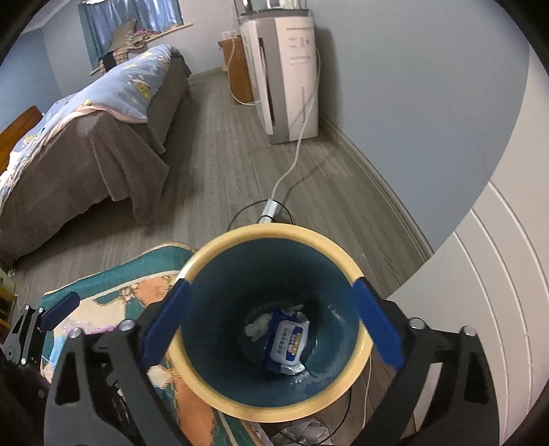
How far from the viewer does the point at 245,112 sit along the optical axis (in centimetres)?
119.0

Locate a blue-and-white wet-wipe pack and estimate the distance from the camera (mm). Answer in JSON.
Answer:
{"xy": [288, 343], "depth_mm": 392}

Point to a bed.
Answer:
(86,148)

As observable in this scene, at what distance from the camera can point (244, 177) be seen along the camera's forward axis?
2.593 ft

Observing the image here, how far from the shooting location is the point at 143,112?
58.7cm

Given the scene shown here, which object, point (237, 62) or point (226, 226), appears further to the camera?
point (237, 62)

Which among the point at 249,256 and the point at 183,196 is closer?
the point at 249,256

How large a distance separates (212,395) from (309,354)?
0.273 meters

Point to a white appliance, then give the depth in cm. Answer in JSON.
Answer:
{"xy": [292, 75], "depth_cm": 66.2}

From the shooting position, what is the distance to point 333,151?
32.78 inches

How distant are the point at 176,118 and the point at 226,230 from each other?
120.9cm

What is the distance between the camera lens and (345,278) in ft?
0.846

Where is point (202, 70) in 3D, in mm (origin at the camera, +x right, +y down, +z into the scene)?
(-965, -2144, 2252)

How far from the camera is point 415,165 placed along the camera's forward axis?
0.426 meters

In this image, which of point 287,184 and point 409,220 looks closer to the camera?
point 409,220

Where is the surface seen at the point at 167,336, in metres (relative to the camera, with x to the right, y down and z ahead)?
(-0.047, 0.050, 0.077)

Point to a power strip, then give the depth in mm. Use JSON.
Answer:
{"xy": [271, 209], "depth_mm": 580}

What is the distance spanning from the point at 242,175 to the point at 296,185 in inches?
8.68

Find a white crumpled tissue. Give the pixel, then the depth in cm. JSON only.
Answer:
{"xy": [257, 326], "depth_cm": 43.0}

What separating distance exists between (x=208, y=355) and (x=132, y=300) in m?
0.153

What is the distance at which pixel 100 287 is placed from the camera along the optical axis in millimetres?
294

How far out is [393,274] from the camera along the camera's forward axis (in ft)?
1.611
